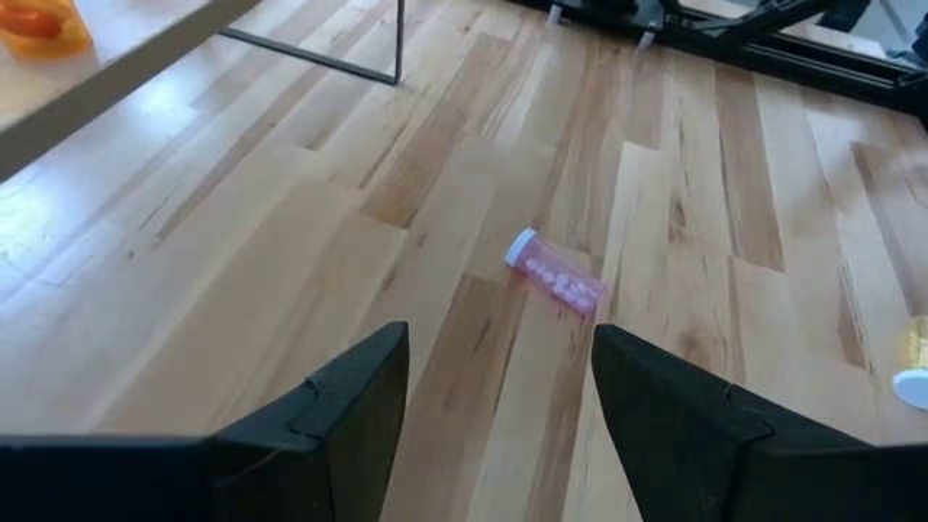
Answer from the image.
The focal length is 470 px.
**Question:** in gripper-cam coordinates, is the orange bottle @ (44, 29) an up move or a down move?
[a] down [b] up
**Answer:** b

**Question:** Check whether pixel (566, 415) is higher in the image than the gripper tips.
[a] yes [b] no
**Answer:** b

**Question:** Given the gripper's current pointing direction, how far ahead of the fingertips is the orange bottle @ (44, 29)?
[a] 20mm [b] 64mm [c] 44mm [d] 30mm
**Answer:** b

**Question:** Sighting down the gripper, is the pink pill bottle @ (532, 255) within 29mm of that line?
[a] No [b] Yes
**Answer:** a

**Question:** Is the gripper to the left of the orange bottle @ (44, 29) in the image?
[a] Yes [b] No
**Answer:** b

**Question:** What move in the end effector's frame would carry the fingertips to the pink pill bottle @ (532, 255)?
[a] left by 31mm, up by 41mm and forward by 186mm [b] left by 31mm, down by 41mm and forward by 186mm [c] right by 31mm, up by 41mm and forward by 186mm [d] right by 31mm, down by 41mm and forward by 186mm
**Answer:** d

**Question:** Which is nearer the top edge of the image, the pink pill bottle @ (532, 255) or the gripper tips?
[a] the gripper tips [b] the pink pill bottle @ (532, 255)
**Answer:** b

